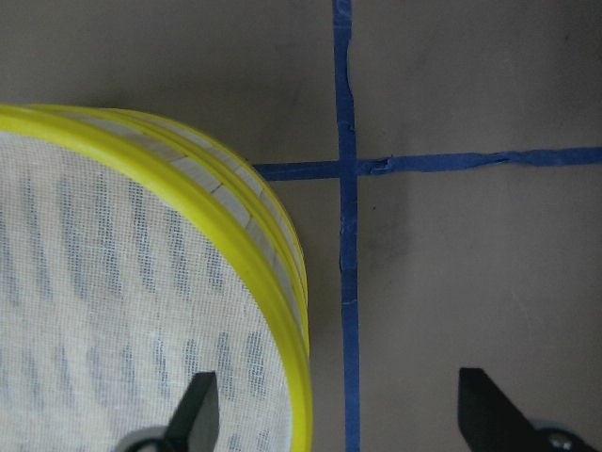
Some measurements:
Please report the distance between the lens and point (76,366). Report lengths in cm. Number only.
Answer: 18.8
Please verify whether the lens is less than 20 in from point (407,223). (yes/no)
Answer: Yes.
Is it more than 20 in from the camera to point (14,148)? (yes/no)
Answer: No.
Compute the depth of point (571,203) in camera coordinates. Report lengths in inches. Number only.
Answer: 10.2
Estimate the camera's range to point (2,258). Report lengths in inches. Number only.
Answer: 7.0
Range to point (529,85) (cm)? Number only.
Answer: 24.3
